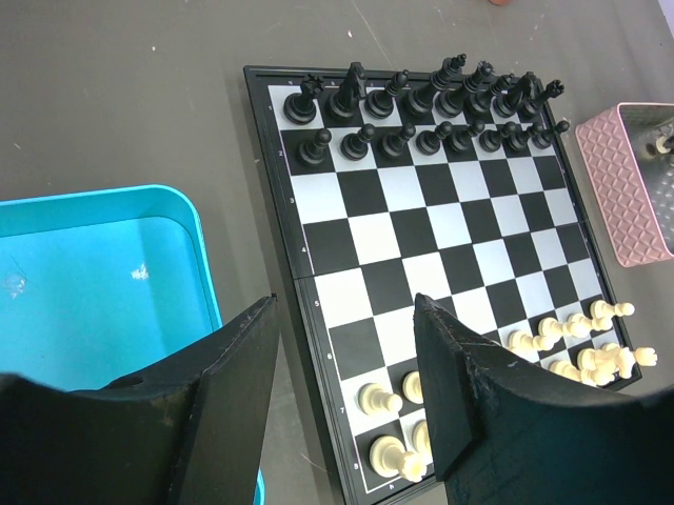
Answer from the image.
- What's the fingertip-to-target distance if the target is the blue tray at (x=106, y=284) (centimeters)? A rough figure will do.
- 17 centimeters
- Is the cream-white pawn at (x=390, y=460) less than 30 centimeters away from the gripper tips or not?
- yes
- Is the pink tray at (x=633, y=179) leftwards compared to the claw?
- no
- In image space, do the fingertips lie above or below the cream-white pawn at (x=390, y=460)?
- above
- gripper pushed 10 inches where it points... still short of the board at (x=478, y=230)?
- no
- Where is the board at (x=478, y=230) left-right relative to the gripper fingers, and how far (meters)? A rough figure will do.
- 0.11 meters right
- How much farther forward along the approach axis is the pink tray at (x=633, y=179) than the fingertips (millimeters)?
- 244 millimeters
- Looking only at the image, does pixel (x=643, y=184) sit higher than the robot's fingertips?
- yes
